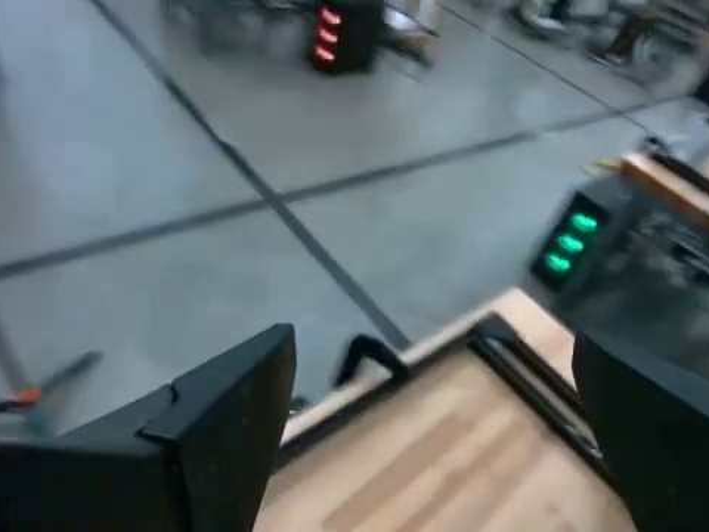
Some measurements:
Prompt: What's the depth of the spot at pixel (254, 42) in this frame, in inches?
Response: around 140.4 inches

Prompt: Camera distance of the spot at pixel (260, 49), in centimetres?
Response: around 350.4 centimetres

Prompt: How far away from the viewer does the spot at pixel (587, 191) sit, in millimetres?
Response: around 1998 millimetres

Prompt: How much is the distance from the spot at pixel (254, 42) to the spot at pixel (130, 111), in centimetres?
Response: around 135.7 centimetres

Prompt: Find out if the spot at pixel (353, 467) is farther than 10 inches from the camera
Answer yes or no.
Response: yes

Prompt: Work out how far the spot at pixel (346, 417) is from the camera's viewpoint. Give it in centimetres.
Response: around 58.9 centimetres

